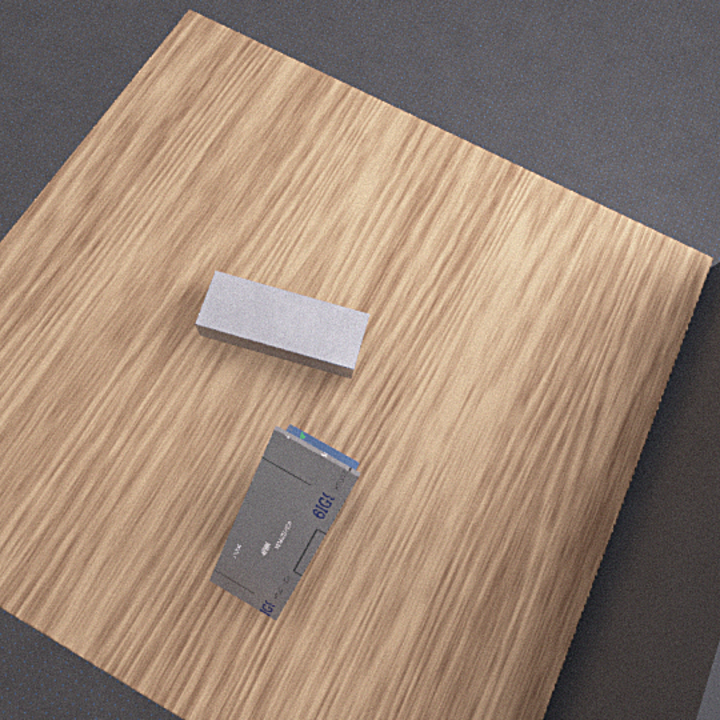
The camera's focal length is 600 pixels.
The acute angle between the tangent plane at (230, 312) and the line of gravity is 90 degrees.
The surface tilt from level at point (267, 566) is 50 degrees.
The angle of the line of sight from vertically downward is 18 degrees.
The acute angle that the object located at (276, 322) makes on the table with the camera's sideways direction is 15 degrees.
